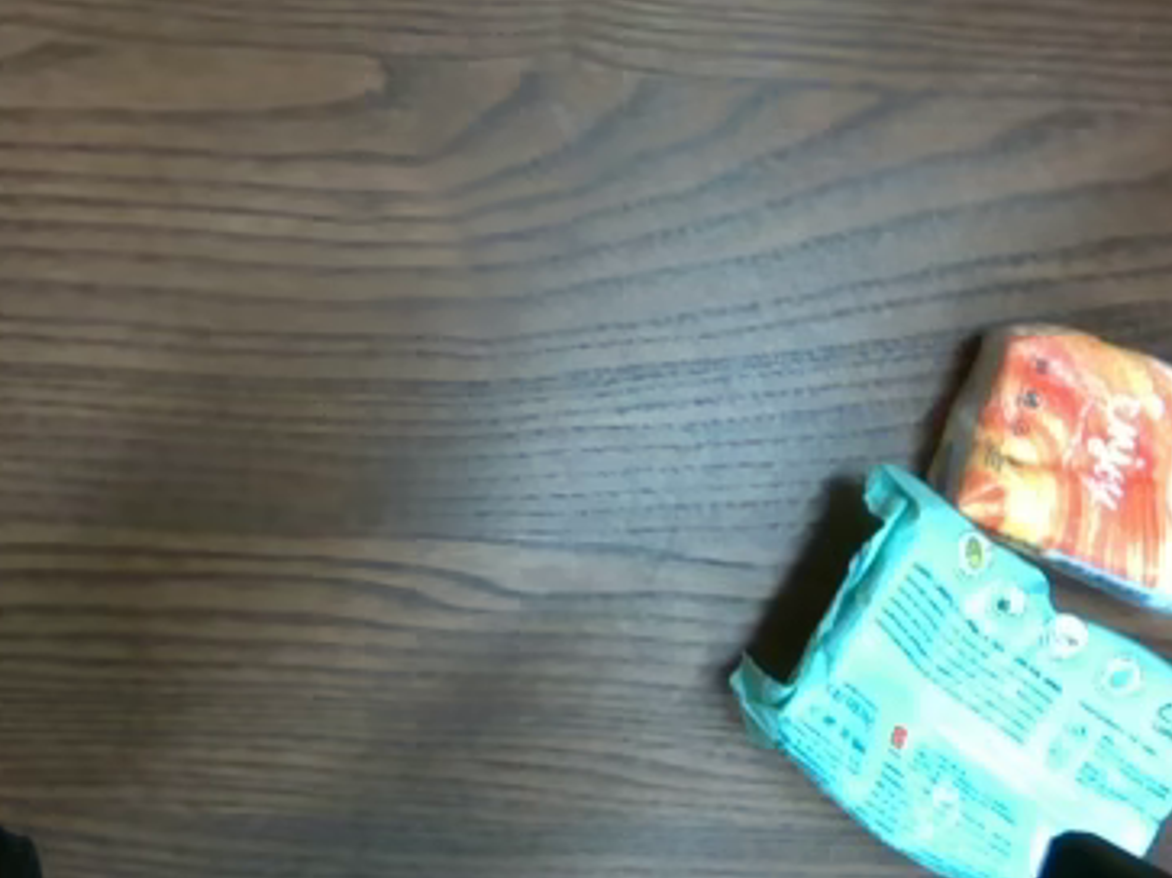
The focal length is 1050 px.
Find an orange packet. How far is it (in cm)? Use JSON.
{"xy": [1125, 469], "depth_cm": 25.0}
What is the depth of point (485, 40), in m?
0.27
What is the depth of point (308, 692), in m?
0.27
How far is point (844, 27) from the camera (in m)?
0.27
